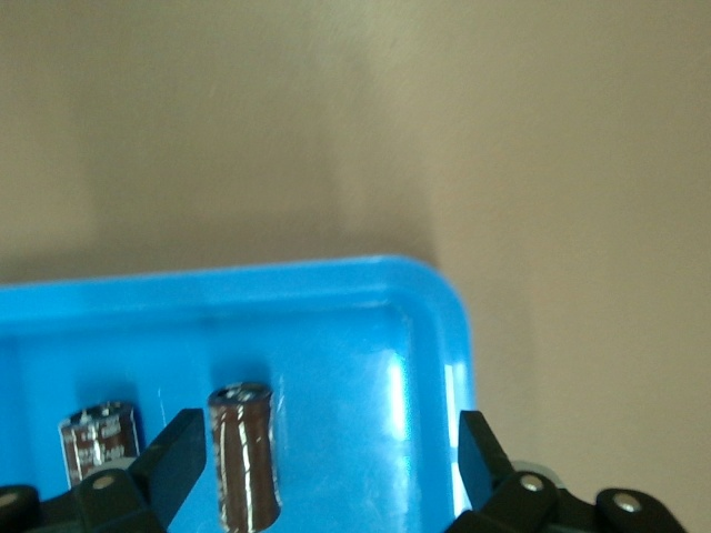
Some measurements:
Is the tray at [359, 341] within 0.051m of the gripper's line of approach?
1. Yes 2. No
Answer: 1. Yes
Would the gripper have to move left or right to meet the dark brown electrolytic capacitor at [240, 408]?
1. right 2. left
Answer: 2. left
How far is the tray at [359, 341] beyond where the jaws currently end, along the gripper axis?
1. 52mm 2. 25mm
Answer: 1. 52mm
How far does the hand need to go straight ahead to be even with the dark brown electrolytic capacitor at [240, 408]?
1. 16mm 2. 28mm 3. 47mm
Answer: 1. 16mm
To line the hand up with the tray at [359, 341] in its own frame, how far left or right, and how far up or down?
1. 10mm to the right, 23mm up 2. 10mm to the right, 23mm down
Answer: 1. 10mm to the right, 23mm up
